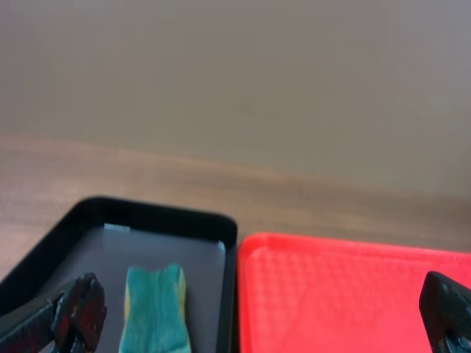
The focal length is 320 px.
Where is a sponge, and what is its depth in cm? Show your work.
Position in the image: (156, 331)
Endpoints: (125, 308), (183, 308)
Apparent size = 183 - 125 = 58 px
True size ≈ 4.8 cm
Distance from the camera = focal length × true size / apparent size = 320 × 4.8 / 58 = 26.5 cm
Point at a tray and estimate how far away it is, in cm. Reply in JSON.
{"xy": [115, 234], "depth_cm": 38.5}
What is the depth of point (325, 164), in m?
0.65
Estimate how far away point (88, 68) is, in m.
0.52
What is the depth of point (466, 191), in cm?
71.3
